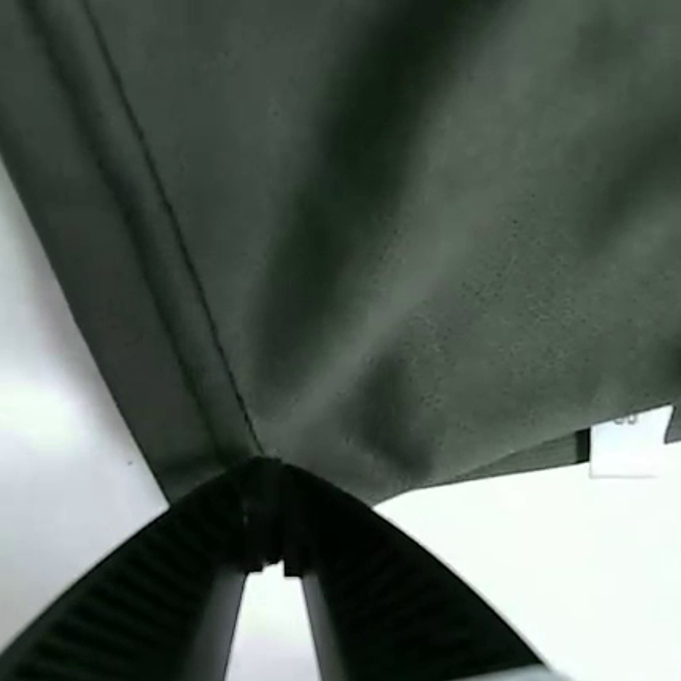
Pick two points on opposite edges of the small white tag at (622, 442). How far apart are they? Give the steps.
Physical size ~ 1.6 cm
Edge pixels: (591, 442), (664, 442)
Size in pixels = 664 - 591 = 73 px
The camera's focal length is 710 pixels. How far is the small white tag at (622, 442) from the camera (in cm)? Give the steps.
Depth = focal length * physical size / size in pixels = 710 * 1.6 / 73 = 15.6 cm
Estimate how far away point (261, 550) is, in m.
0.12
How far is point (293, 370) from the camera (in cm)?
12.8
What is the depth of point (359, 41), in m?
0.10
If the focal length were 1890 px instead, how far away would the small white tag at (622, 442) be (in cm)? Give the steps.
Depth = focal length * physical size / size in pixels = 1890 * 1.6 / 73 = 41.4 cm
